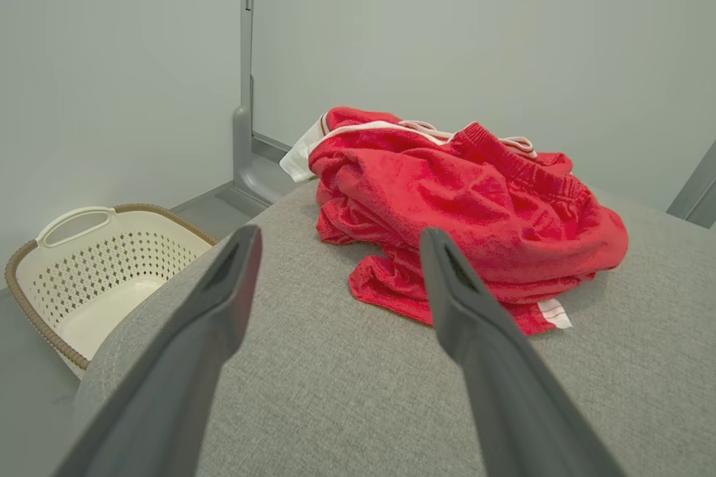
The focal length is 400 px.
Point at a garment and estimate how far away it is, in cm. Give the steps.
Position in the image: (410, 176)
Edges: (321, 207), (626, 243)
Apparent span = sqrt((626 - 321)**2 + (243 - 207)**2) = 307 px
True span ~ 21.1 cm
Depth = focal length * true span / apparent span = 400 * 21.1 / 307 = 27.5 cm
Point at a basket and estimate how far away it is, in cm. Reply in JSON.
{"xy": [81, 277], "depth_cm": 65.9}
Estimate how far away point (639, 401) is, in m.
0.22
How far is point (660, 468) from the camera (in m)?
0.20
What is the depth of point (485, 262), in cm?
23.3
